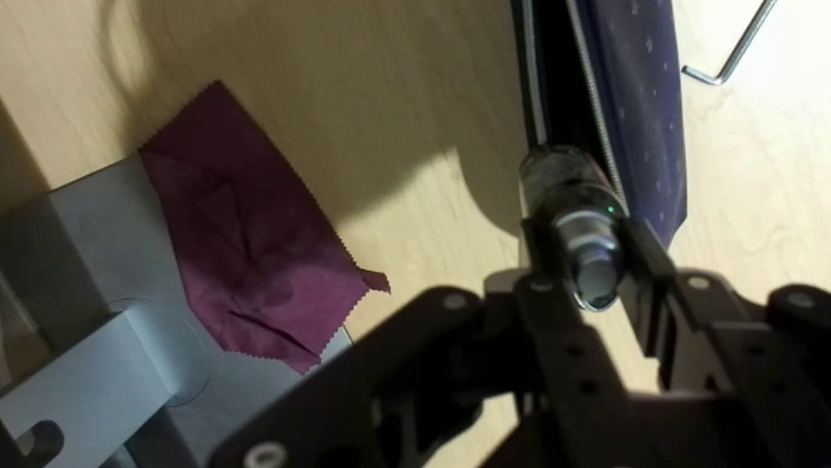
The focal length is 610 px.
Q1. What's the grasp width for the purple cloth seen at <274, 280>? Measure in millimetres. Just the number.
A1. 101

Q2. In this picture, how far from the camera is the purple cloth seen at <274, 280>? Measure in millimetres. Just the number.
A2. 376

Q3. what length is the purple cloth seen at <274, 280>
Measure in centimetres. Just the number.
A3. 16.4

